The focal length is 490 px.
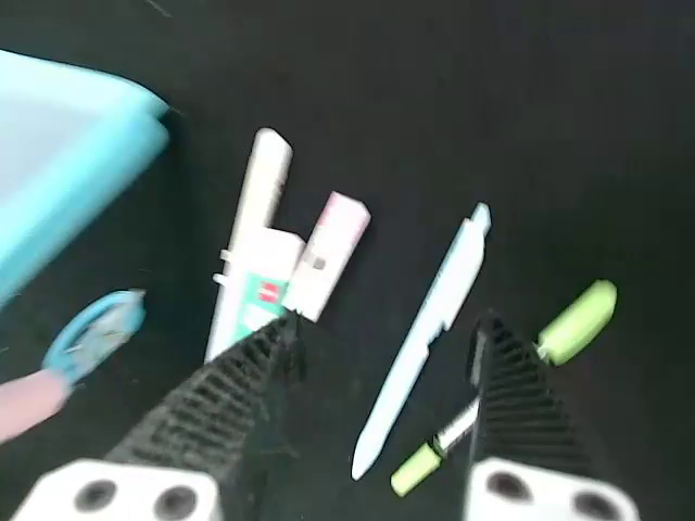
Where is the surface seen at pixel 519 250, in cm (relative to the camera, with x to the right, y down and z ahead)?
(8.7, -0.2, 24.2)

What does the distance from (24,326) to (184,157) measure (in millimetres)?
122

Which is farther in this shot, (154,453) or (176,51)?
(176,51)

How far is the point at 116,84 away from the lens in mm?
248

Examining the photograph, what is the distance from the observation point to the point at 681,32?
0.775ft

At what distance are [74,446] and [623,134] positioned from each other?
31.9 centimetres

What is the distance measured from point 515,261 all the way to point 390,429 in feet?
0.342

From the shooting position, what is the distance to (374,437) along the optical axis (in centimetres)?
24.9

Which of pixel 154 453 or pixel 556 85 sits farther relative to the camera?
pixel 556 85

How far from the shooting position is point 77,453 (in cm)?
25.9

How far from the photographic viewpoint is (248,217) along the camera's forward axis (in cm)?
24.8

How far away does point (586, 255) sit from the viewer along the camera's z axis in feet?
0.788

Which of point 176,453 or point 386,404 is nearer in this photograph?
point 176,453

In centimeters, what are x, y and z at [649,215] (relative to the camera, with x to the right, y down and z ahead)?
(14.8, -1.8, 23.8)

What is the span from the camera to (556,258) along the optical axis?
0.792ft

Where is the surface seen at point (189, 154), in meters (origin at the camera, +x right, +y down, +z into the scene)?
(-0.078, -0.051, 0.254)

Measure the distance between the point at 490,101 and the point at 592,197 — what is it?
0.223ft

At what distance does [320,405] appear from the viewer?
25.0 cm

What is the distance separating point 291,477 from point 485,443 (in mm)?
191

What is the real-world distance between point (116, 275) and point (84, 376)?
55 millimetres

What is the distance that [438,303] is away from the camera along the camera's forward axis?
245 mm
